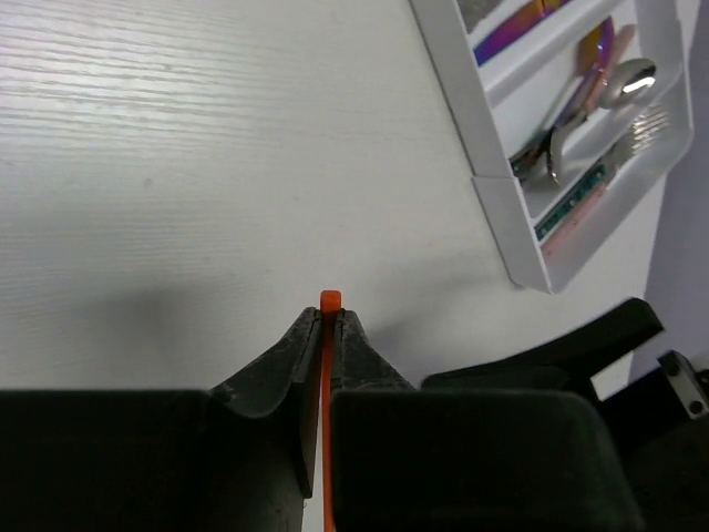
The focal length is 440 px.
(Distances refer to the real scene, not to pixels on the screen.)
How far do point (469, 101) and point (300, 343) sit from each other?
0.272m

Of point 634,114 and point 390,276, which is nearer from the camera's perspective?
point 390,276

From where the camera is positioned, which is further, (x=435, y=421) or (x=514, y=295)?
(x=514, y=295)

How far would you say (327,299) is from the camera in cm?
14.2

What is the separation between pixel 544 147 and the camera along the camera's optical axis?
37.7cm

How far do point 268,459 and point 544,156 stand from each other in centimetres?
39.1

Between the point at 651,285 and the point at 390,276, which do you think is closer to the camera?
the point at 390,276

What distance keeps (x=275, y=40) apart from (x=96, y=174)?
12.8cm

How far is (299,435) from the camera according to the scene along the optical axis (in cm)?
8.0

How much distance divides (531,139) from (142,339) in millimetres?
353

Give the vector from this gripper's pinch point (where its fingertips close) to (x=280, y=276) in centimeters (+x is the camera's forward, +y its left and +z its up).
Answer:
(14.6, 3.9, 1.2)

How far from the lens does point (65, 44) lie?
8.14 inches

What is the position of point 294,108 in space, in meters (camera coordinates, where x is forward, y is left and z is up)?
(0.273, 0.033, 0.102)

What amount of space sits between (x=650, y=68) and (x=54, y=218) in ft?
1.689

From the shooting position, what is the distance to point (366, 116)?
0.989 feet

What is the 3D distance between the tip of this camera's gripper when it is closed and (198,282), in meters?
0.145

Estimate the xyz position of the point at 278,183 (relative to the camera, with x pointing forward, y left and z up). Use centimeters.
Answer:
(27.9, 4.3, 5.6)

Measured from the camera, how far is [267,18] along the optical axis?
0.252 metres

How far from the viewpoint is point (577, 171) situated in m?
0.402

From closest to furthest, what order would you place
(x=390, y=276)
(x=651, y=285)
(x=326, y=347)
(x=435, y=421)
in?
(x=435, y=421) → (x=326, y=347) → (x=390, y=276) → (x=651, y=285)

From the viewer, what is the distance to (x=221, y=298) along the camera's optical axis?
0.277 meters

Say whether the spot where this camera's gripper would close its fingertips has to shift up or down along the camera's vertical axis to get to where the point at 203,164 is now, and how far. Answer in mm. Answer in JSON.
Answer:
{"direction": "up", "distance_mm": 78}

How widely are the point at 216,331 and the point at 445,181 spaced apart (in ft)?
0.697

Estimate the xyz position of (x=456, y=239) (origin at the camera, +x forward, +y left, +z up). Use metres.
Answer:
(0.375, -0.096, 0.026)

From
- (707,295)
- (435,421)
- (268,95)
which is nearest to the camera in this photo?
(435,421)

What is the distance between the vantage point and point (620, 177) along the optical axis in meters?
0.479

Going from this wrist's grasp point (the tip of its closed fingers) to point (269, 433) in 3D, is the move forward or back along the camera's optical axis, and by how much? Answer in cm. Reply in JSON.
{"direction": "back", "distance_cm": 9.7}
